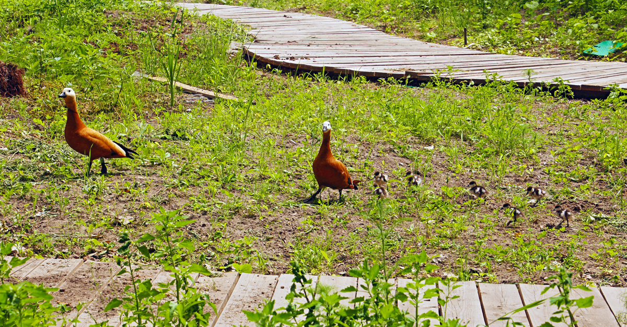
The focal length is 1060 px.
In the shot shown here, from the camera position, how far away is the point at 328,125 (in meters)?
8.74

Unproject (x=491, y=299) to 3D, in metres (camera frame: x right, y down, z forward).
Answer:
(0.99, 0.75, 5.90)

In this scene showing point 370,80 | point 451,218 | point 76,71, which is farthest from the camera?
point 370,80

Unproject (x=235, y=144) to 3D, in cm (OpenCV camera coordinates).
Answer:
(-80, -20, 1097)

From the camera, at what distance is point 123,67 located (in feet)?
51.0

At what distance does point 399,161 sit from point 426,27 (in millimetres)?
12990

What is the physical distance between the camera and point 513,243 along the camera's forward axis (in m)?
7.87

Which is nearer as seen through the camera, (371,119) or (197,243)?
(197,243)

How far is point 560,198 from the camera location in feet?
31.0

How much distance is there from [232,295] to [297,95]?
8.78 m

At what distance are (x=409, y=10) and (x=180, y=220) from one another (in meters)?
22.0

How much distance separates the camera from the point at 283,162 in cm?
1054

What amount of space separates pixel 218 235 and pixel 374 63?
1045 cm

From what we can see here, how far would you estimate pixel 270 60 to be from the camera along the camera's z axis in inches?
706

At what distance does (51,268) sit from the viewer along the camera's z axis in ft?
21.3

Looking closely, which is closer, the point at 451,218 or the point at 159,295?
the point at 159,295

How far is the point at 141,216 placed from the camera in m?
8.27

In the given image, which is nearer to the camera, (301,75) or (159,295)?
(159,295)

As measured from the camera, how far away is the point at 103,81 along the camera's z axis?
13422mm

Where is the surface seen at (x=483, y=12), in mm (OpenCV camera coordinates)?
(3785, -3365, 23766)

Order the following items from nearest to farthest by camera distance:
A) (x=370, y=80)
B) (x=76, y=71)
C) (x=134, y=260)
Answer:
(x=134, y=260) → (x=76, y=71) → (x=370, y=80)

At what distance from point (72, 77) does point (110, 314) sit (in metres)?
7.97

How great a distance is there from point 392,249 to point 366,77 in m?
9.62
